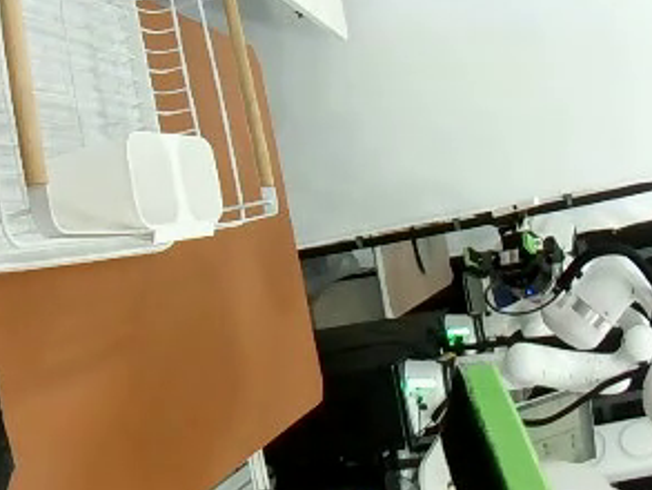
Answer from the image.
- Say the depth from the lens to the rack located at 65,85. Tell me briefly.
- The rack located at 65,85 is at a depth of 2.4ft.
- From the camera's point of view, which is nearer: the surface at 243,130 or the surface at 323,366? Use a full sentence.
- Between the surface at 243,130 and the surface at 323,366, the one more in the foreground is the surface at 243,130.
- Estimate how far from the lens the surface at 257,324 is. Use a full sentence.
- From the look of it, the surface at 257,324 is 3.6ft from the camera.
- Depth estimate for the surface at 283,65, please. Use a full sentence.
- The distance from the camera to the surface at 283,65 is 6.3ft.
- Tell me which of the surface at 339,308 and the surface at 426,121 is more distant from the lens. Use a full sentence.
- Of the two, the surface at 339,308 and the surface at 426,121, the farther is the surface at 339,308.
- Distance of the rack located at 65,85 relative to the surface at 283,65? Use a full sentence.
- The actual distance between the surface at 283,65 and the rack located at 65,85 is close to 4.0ft.
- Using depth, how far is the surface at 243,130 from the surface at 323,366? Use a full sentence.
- The Euclidean distance from the surface at 243,130 to the surface at 323,366 measures 3.8ft.
